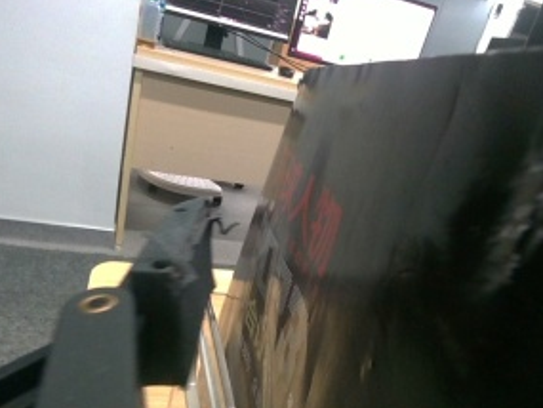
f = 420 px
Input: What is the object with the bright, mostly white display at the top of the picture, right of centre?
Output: It is a computer monitor.
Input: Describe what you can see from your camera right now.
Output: A large dark box or book-like object with red characters on it fills the right side of my view, and the dark fingers of a gripper reach in from the lower left. Behind them is an office-like space with a desk holding monitors, a pale wall and a grey floor.
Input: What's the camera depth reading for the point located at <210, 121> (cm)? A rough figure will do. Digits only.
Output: 146
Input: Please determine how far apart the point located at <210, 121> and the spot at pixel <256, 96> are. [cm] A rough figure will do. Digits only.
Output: 18
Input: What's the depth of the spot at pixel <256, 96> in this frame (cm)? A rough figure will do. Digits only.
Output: 146
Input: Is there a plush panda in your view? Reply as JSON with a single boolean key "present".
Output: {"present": false}
